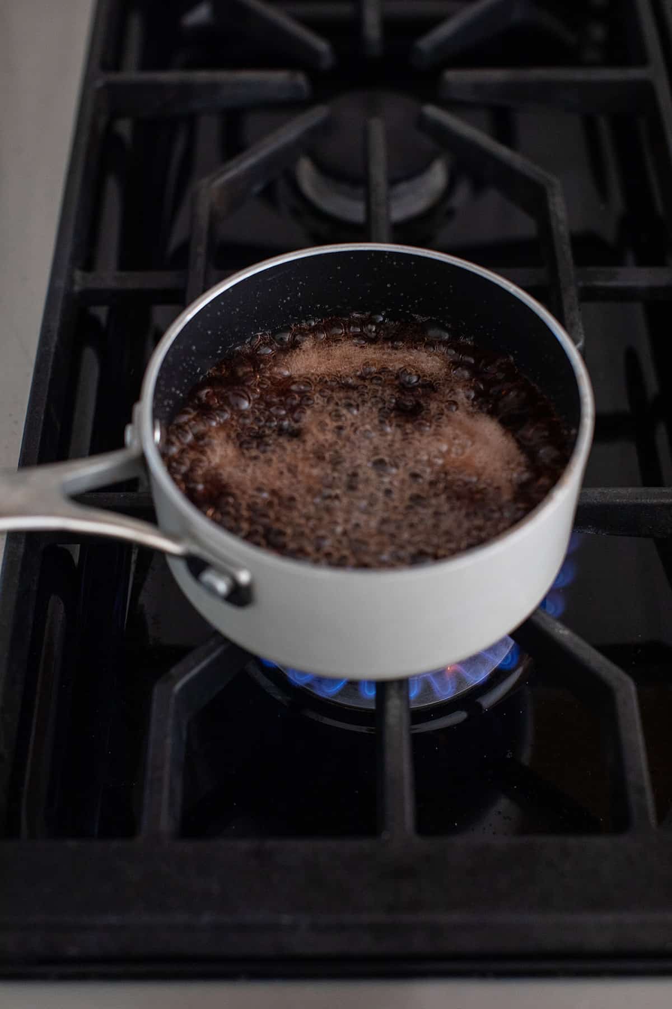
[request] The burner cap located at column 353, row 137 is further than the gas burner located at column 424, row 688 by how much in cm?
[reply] ~17.5 cm.
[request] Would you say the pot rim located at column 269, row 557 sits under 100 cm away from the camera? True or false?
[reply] True.
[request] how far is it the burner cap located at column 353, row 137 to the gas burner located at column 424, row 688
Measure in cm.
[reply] ~32.7 cm.
